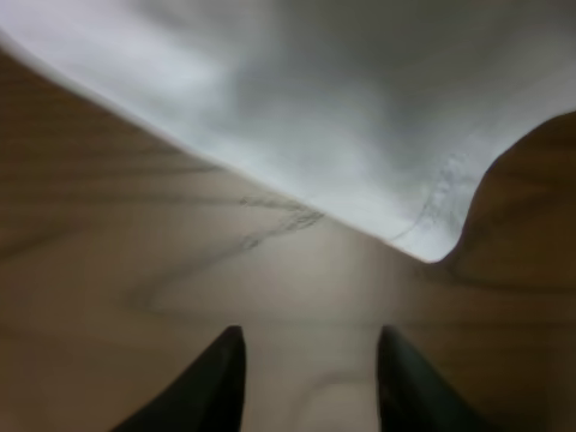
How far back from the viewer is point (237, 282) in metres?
0.173

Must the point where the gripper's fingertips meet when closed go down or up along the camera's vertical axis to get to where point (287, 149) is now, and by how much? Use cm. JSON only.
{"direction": "up", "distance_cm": 5.8}

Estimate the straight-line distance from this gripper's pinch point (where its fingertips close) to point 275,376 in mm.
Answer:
120

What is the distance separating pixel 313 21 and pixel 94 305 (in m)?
0.157

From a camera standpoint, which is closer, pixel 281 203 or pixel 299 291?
pixel 281 203

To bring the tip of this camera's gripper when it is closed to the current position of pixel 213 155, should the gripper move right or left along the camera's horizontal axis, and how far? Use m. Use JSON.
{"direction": "left", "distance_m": 0.033}

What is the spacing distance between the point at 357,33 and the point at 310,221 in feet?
0.229

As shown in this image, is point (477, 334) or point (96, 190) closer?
point (96, 190)

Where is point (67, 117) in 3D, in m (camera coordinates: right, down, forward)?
(-0.077, -0.035, 0.140)

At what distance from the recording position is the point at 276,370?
20.1cm

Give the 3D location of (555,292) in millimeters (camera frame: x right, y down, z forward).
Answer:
(117, 33, 163)

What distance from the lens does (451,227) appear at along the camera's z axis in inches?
5.91

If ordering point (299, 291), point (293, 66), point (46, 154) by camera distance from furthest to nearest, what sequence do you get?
point (299, 291) > point (46, 154) > point (293, 66)

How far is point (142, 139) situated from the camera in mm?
142

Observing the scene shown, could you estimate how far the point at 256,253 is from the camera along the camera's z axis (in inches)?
6.46

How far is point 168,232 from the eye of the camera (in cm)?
16.2

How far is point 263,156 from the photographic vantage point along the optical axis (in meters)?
0.141

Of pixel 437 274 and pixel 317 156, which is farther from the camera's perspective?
pixel 437 274

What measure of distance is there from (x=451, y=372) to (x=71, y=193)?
19.3 centimetres

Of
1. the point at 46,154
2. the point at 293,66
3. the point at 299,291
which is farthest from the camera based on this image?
the point at 299,291

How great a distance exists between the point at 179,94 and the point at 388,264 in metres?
0.104

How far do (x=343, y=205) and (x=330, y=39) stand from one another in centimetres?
5.9

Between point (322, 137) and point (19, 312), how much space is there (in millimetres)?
169

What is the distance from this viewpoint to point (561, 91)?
12.1 cm

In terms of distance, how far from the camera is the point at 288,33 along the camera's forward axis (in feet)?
0.393

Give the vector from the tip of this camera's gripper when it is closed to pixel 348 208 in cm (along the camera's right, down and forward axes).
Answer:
(1.8, -3.7, 5.5)

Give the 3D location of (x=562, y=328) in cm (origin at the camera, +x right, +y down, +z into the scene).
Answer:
(12.8, 5.2, 17.3)
